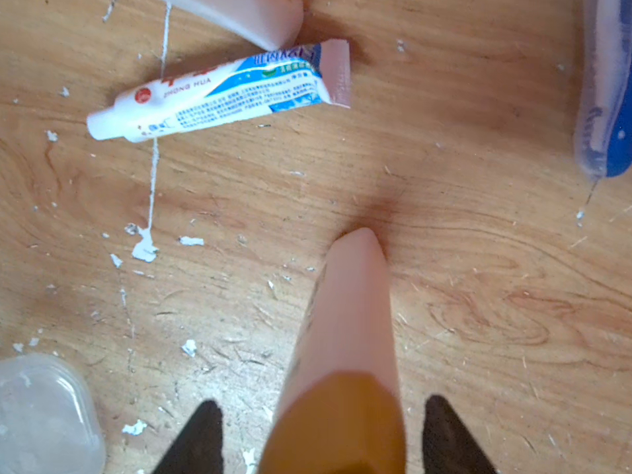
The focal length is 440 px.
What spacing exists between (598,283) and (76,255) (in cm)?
21.1

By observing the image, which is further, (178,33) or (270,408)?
(270,408)

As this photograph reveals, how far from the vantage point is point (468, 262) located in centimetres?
17.4

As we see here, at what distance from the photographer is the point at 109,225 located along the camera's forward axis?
0.624ft

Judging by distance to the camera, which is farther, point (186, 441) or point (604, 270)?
point (604, 270)

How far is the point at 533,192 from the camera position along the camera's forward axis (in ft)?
0.54

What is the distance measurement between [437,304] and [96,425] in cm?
15.7

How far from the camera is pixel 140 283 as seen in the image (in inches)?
7.65

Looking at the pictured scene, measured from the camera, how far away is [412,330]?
183 millimetres

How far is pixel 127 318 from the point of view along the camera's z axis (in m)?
0.20

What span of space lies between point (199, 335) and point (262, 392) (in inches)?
1.36

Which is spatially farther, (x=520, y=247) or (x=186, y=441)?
(x=520, y=247)

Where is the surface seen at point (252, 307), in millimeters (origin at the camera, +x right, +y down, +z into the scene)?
(-26, 26, 190)

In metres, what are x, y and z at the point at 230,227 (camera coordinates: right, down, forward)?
(-0.035, -0.005, 0.183)

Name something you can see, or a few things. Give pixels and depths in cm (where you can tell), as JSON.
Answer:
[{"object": "small bottle", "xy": [343, 320]}, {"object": "white-blue toothpaste tube", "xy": [221, 97], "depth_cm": 15.5}]

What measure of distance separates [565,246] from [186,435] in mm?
146

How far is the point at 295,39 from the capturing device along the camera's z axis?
0.16 meters

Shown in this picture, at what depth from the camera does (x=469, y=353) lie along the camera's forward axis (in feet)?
0.60
